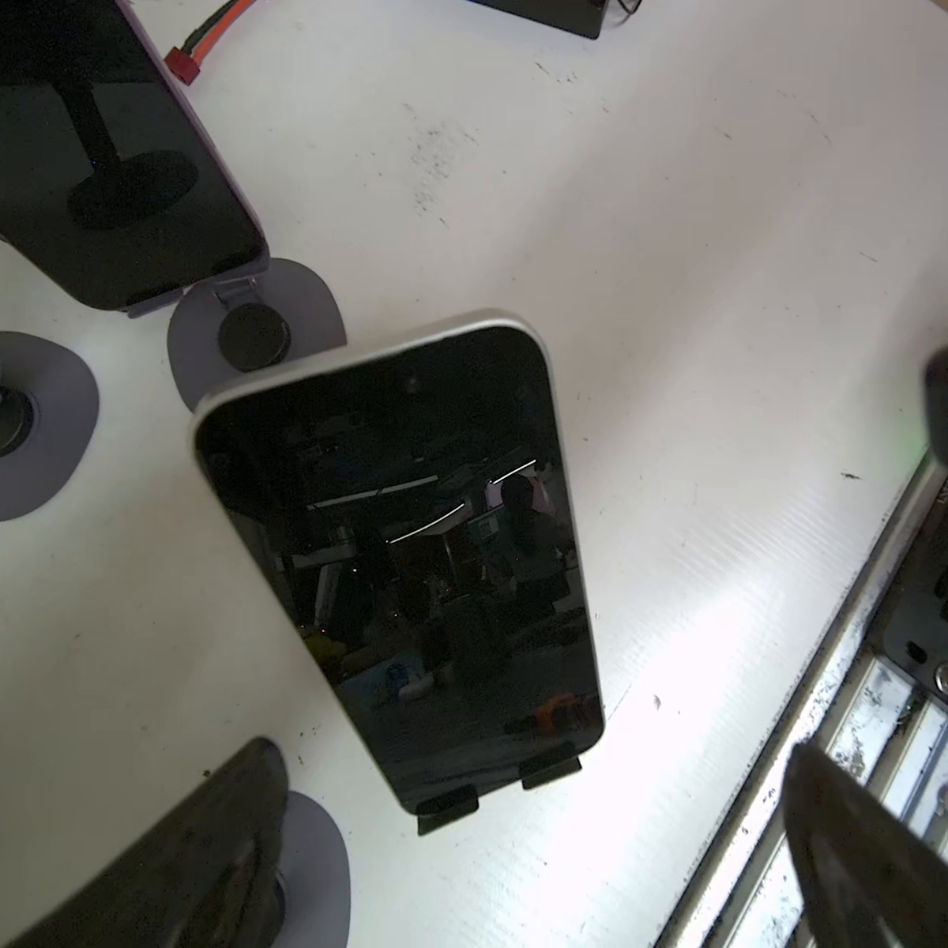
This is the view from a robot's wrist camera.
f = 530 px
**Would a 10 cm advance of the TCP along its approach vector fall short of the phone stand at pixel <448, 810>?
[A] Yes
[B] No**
[B]

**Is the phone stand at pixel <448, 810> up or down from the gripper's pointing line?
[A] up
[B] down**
[B]

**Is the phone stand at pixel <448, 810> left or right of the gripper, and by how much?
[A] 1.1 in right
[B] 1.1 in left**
[B]

